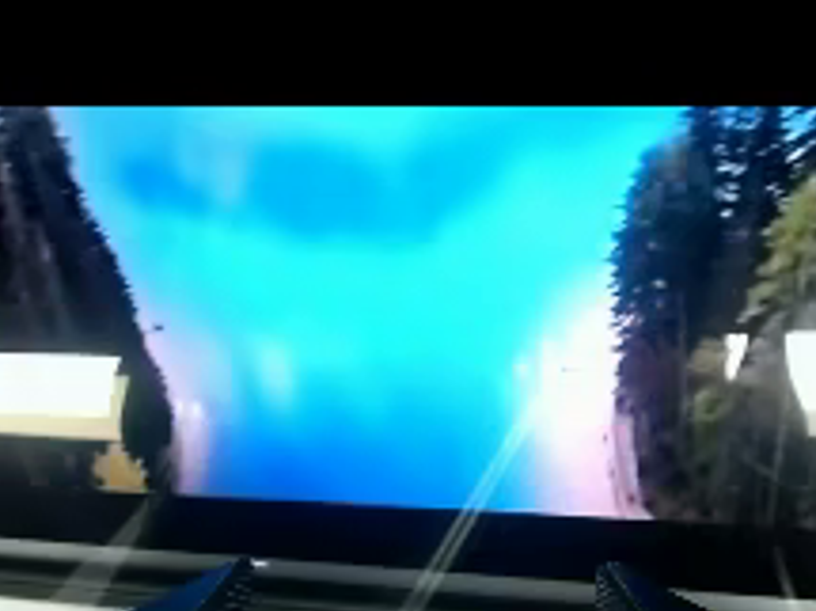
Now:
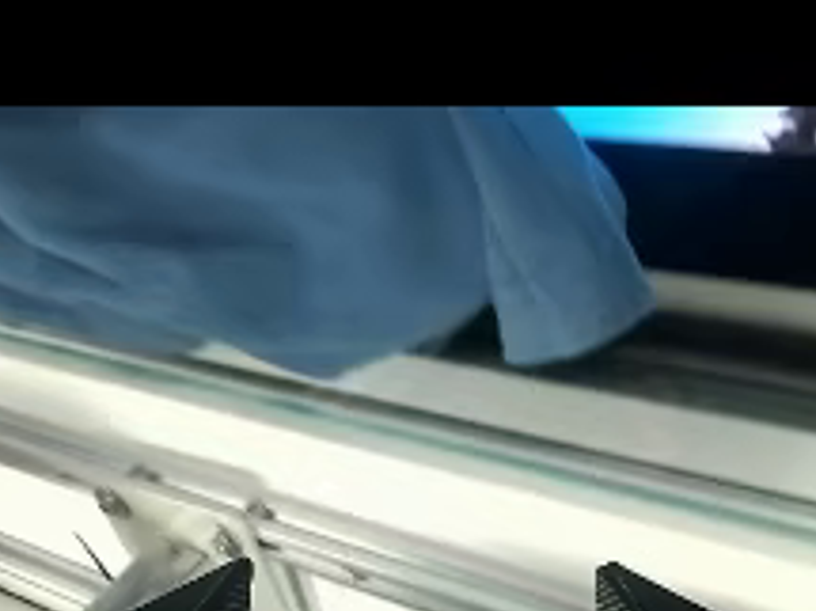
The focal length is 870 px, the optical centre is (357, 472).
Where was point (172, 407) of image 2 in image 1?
out of view
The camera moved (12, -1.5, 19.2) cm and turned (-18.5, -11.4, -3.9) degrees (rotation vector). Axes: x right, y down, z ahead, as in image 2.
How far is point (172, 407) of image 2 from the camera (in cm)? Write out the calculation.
In image 1: out of view, so can't triangulate
Depth ~ 36.8 cm
